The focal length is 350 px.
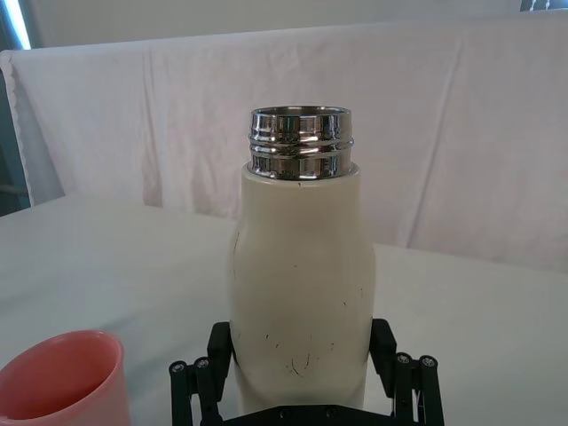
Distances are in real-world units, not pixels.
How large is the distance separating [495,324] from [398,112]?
0.985 ft

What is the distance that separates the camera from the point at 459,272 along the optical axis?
18.43 inches

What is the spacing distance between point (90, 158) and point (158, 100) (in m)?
0.258

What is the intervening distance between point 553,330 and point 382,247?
0.775 ft

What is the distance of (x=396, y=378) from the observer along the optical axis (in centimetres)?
14.2

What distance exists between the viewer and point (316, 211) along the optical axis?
120 millimetres

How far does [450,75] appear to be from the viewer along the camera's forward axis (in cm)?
45.5

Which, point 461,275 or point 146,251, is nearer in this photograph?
point 461,275

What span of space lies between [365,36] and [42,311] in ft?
1.754

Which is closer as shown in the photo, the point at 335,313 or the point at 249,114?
the point at 335,313

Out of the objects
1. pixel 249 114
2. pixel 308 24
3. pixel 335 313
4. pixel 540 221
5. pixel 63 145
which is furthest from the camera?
pixel 63 145

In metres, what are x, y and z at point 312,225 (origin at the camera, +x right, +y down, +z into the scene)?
(0.009, 0.003, 0.122)

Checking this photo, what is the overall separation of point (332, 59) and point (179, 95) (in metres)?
0.294

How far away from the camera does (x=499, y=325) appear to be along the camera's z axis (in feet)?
1.200

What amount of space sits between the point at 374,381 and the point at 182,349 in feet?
0.592

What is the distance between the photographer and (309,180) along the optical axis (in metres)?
0.118

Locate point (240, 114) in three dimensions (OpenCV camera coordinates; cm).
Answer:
(-8.1, -18.0, 60.2)

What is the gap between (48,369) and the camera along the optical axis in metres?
0.222

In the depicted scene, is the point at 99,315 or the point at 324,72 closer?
the point at 99,315

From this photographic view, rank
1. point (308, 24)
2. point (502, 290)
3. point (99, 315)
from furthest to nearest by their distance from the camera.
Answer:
point (308, 24)
point (502, 290)
point (99, 315)

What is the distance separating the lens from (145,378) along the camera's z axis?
11.97 inches

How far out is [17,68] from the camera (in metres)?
0.789

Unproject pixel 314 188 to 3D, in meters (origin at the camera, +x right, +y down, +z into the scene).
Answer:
(0.009, -0.010, 0.118)
